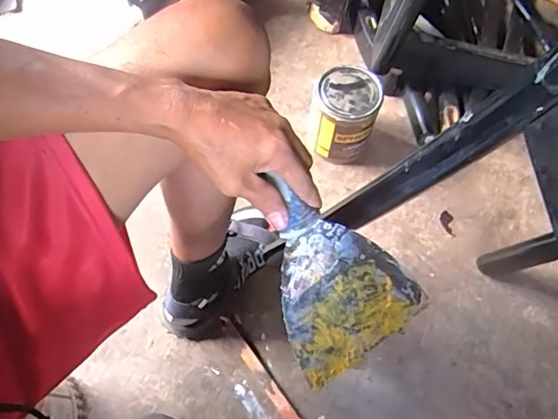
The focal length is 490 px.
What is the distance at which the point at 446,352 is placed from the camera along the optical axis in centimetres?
72.0

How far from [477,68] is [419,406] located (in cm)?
51.8

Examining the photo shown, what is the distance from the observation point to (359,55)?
922 millimetres

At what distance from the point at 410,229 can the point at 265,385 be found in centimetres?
32.9

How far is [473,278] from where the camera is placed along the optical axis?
763mm

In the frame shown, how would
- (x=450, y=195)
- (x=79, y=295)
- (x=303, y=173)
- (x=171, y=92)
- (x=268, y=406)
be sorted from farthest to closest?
(x=450, y=195)
(x=268, y=406)
(x=79, y=295)
(x=303, y=173)
(x=171, y=92)

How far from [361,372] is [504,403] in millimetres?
195

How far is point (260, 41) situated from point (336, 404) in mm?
505

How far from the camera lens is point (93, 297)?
17.05 inches

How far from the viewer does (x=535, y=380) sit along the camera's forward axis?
704 mm

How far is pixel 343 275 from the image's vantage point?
0.397m

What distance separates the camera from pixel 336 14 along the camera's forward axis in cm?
91.9

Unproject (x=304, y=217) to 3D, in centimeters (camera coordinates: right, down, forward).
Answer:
(2.0, 0.6, 39.0)

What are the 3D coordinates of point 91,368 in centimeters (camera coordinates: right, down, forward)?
(-26.8, 22.6, 69.6)

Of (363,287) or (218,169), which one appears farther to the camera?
(363,287)

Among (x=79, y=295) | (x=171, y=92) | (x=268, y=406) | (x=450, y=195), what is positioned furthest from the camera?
(x=450, y=195)

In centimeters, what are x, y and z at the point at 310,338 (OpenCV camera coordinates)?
(2.3, 9.8, 37.9)

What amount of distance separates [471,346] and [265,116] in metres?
0.536

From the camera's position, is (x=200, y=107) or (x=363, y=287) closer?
(x=200, y=107)

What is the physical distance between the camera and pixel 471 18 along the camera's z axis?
1031 millimetres

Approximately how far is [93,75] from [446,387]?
614mm

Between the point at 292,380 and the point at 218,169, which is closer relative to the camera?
the point at 218,169

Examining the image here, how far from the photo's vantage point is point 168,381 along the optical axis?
692mm
